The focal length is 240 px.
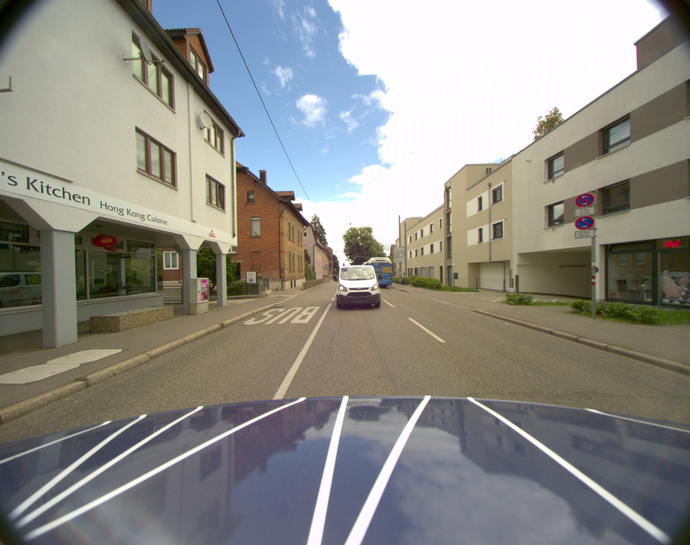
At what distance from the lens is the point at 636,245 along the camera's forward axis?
11.4 m

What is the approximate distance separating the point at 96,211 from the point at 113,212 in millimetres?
485

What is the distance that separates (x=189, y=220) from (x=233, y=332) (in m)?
5.03

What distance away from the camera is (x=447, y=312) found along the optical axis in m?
10.3

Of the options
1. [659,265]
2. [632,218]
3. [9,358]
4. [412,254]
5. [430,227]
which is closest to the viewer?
[9,358]

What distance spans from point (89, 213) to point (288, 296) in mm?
13045

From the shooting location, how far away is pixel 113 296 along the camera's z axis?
920 cm

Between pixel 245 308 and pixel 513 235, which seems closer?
pixel 245 308

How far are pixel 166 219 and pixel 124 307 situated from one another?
4048 millimetres

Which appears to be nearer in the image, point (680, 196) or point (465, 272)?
point (680, 196)

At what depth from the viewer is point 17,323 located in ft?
20.7

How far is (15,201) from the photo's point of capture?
178 inches

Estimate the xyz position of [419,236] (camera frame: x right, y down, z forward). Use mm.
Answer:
(12105, -6402, 39821)

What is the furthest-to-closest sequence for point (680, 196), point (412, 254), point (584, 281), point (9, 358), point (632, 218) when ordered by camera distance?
point (412, 254)
point (584, 281)
point (632, 218)
point (680, 196)
point (9, 358)

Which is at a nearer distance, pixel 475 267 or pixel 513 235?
pixel 513 235

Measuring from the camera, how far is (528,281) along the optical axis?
16982 mm

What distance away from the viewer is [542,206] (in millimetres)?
14728

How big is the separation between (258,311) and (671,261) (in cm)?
1923

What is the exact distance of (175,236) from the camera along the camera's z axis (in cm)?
862

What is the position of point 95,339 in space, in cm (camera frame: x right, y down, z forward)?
(-668, 171, 646)

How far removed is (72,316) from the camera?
5486 mm

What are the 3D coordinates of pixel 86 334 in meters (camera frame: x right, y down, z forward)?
(-7.47, 1.71, 6.98)

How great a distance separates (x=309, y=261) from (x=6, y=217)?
34957 millimetres
